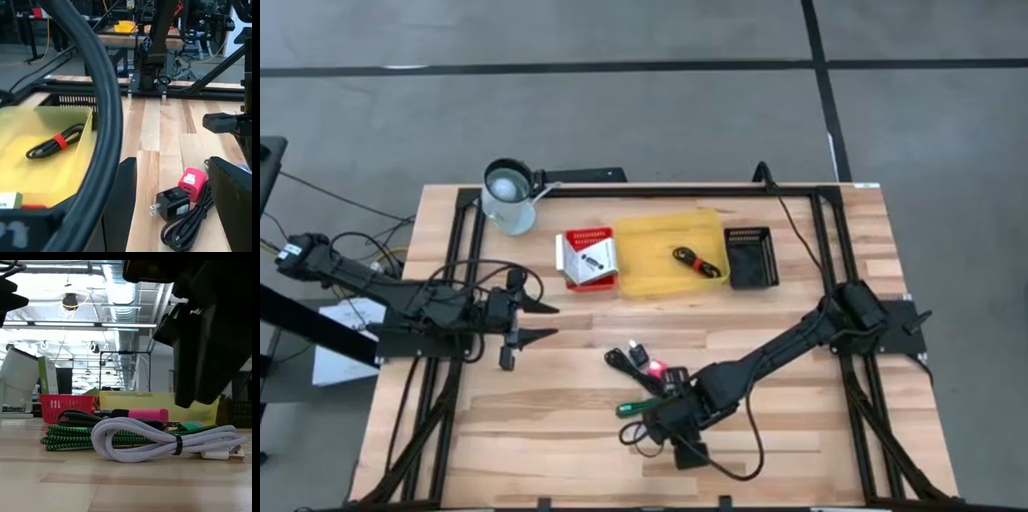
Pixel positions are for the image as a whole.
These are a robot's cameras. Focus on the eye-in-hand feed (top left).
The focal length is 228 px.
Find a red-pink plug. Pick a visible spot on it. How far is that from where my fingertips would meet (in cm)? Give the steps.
Where the fingertips would meet: at (175, 168), depth ≈ 11.0 cm
Red-pink plug: at (194, 183), depth ≈ 34.2 cm
Forward = object depth − fingertip depth = 34.2 − 11.0 = 23.2 cm
Right of the fingertips ≈ 4.9 cm
Down from the fingertips ≈ 6.5 cm
Total distance = √(forward² + right² + down²) = √(23.2² + 4.9² + 6.5²) = 24.6 cm
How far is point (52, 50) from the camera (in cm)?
451.0
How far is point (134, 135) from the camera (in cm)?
52.2
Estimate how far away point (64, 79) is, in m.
0.815
